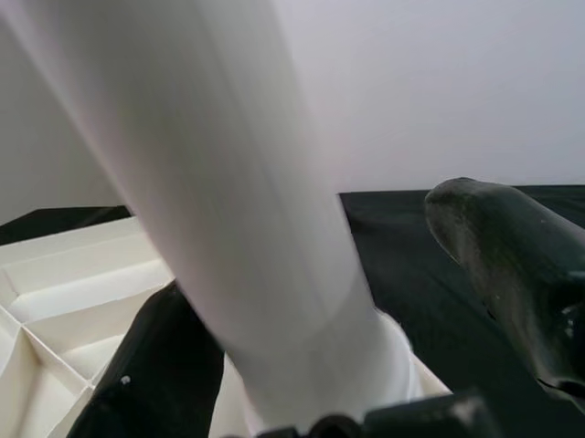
Estimate, in the real 3D scene, the distance from the point at [201, 172] to the point at [164, 252]. Give it in mm. -> approximately 18 mm
Can you measure the point at [386, 35] to the point at [327, 330] (mm)? -> approximately 485 mm
Distance from camera: which is greater, the point at [391, 381] or the point at [386, 35]? -> the point at [386, 35]
Find the depth of the point at [201, 172]. Give it in mm. -> approximately 60 mm
Give me the range from the camera to the point at [488, 230]. Give it in mm. -> approximately 72 mm
